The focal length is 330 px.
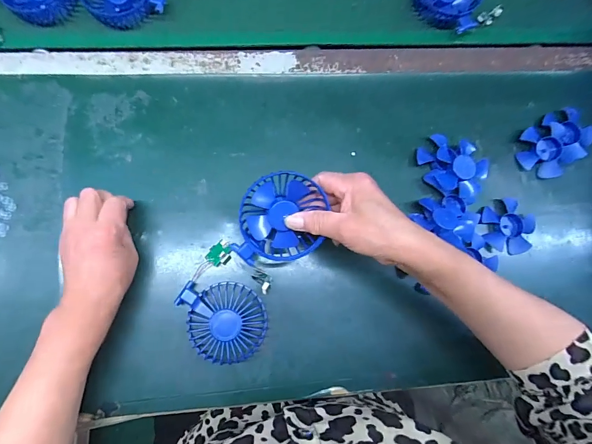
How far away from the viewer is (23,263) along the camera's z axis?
36.7cm

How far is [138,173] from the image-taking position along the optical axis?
1.282 feet

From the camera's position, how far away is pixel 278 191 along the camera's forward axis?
341 mm

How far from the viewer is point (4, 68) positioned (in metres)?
0.389

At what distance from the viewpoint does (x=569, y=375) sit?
0.974 feet

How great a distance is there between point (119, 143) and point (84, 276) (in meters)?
0.172

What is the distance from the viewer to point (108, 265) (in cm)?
31.5

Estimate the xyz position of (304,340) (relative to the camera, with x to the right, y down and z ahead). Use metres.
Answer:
(0.009, 0.141, 0.396)

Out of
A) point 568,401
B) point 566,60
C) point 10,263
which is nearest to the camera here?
point 568,401

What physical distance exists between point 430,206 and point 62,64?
0.491 meters

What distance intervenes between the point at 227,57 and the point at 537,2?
1.519 ft

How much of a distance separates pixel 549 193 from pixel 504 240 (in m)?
0.101

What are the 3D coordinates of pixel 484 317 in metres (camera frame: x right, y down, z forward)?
(0.176, 0.090, 0.319)

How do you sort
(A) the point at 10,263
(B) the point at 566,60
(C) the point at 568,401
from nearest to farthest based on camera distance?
(C) the point at 568,401, (A) the point at 10,263, (B) the point at 566,60

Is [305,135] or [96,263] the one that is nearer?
[96,263]

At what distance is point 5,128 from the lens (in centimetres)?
38.0

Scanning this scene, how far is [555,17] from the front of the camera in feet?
1.652

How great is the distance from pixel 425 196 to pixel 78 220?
397 millimetres

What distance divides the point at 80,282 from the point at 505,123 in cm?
53.4

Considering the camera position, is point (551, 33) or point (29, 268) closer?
point (29, 268)

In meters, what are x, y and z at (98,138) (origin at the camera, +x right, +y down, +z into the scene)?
(-0.240, -0.100, 0.390)

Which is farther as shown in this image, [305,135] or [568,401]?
[305,135]

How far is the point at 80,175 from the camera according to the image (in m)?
0.380
